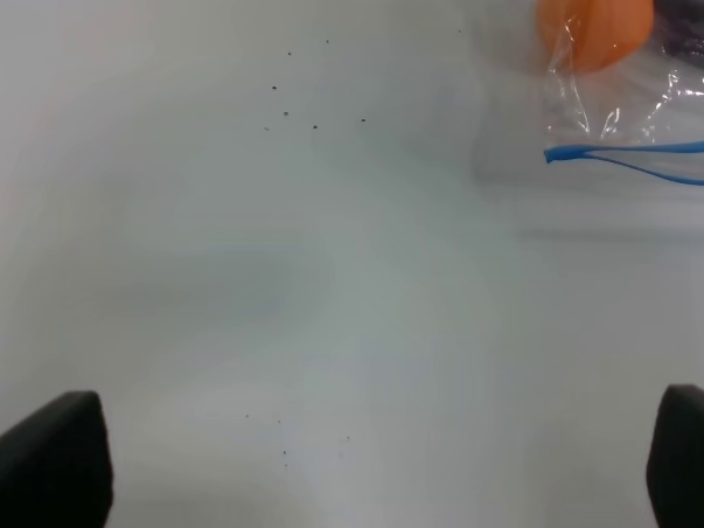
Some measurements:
Depth estimate for pixel <185, 298>, please. (in inches) Return JSON.

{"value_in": 15.8}

For this image, determine the depth of pixel <638, 67>. (in inches) Return JSON.

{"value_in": 19.9}

Which lies at a shorter distance from the camera: pixel <580, 106> or pixel <164, 287>? Return JSON.

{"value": "pixel <164, 287>"}

What's the distance from my viewpoint to pixel <188, 63>, in inches? Return JSON.

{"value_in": 19.5}

